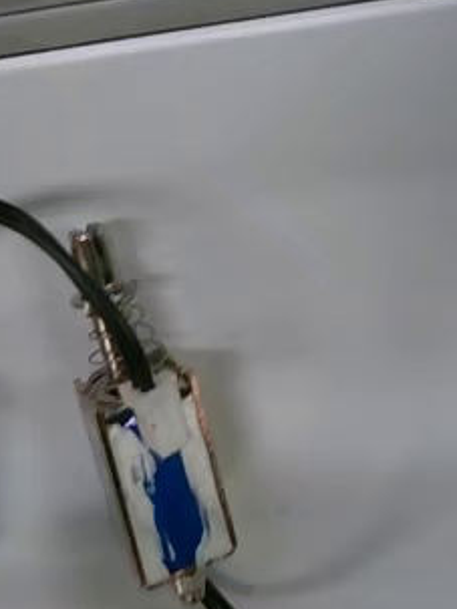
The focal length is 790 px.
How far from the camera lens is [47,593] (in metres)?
0.13

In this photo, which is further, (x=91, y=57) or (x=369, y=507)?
(x=369, y=507)

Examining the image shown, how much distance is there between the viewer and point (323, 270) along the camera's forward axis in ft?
0.39

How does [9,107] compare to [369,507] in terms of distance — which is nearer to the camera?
[9,107]

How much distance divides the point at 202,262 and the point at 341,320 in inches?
0.91

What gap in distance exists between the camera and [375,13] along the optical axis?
10.9 centimetres

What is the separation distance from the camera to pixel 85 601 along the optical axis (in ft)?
0.44

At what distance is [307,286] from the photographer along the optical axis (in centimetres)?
12.1

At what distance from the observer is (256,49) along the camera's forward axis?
0.356 feet

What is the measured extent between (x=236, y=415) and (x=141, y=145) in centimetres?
4.5

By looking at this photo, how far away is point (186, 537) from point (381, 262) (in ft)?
0.16

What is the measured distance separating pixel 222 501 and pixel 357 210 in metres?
0.05

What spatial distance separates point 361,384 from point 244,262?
0.090 ft

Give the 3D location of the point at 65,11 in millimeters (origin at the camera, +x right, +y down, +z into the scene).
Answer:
(-20, -36, 94)

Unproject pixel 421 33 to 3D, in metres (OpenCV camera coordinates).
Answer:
(0.027, -0.038, 0.111)

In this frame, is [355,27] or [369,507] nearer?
[355,27]

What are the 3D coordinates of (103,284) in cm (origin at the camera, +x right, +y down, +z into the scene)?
(-1.8, -0.3, 11.4)

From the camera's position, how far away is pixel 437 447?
0.431 feet

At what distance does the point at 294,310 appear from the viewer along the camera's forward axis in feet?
0.40

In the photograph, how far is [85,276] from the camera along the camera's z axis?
11.2 centimetres
